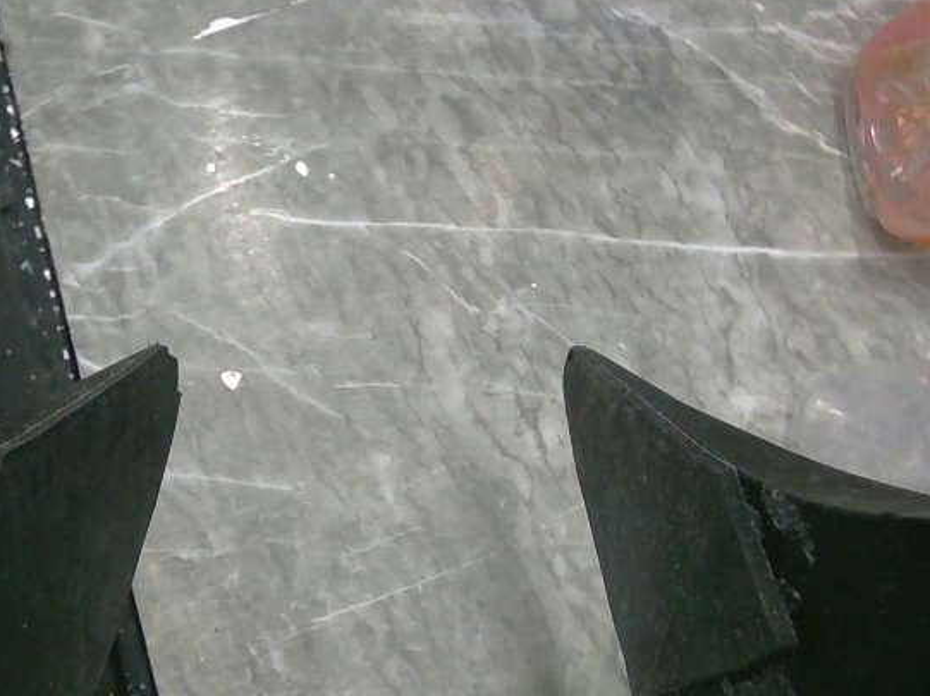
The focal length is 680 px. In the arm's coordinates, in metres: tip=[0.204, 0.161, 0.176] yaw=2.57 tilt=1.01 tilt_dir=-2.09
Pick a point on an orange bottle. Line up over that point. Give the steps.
Orange bottle: pixel (889, 86)
Going straight down, the gripper lands at: (415, 368)
Offset right in the picture ≈ 0.199 m
Offset up in the picture ≈ 0.115 m
Picture right, in the arm's axes = (cos(yaw), sin(yaw)) = (cos(2.57), sin(2.57)) = (-0.841, 0.541)
Picture up, in the arm's axes = (-sin(yaw), cos(yaw)) = (-0.541, -0.841)
Move = offset right * picture right + offset up * picture up = 0.199 * (-0.841, 0.541) + 0.115 * (-0.541, -0.841) = (-0.230, 0.011) m
New position = tip + move = (0.204, 0.161) + (-0.230, 0.011) = (-0.026, 0.172) m
Distance to move = sqrt((-0.230)^2 + 0.011^2) = 0.230 m
Already lined up (within 0.02 m)? 0.230 >= 0.02, so no
